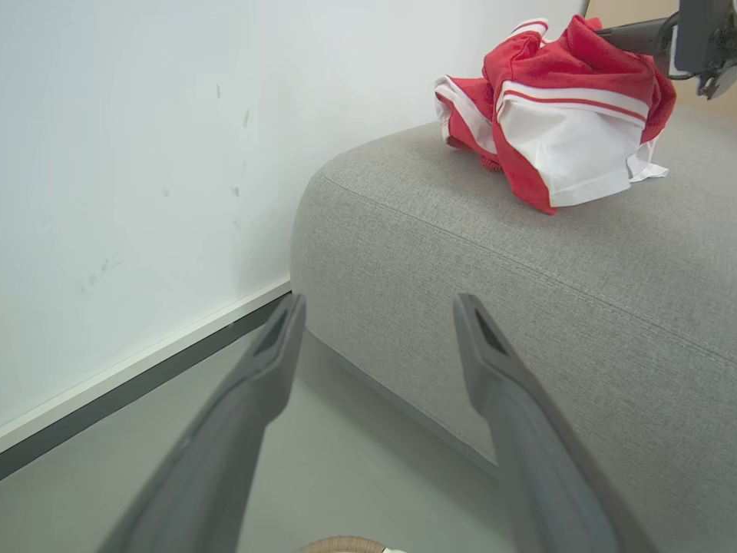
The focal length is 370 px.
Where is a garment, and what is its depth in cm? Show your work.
Location: (569, 100)
Opposite edges: (508, 37), (612, 193)
Size in pixels = sqrt((612 - 508)^2 + (193 - 37)^2) = 187 px
Physical size: about 16.2 cm
Distance = focal length * physical size / size in pixels = 370 * 16.2 / 187 = 32.1 cm
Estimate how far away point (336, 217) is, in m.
0.409
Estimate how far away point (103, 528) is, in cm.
39.2
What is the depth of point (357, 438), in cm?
51.7
